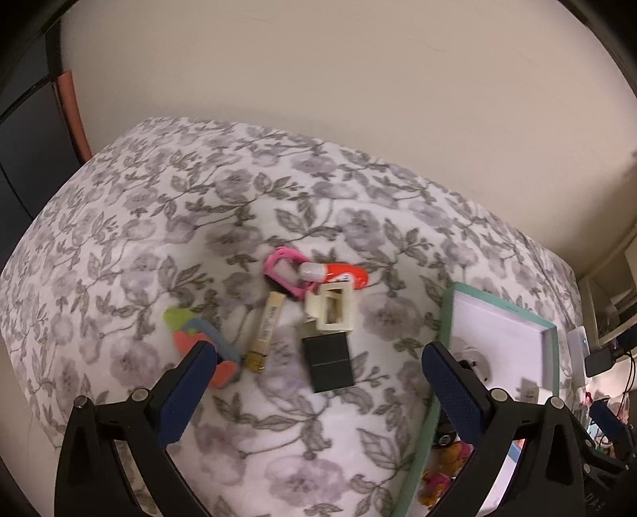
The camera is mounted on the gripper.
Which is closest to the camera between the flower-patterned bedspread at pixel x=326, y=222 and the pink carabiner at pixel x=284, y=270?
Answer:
The pink carabiner
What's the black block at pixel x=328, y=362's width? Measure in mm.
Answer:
~40 mm
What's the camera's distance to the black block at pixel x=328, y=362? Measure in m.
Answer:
~0.204 m
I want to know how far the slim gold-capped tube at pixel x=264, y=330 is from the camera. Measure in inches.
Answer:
~8.7 in
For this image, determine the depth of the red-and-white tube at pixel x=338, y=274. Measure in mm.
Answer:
~250 mm
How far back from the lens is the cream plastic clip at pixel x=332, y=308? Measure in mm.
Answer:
~236 mm
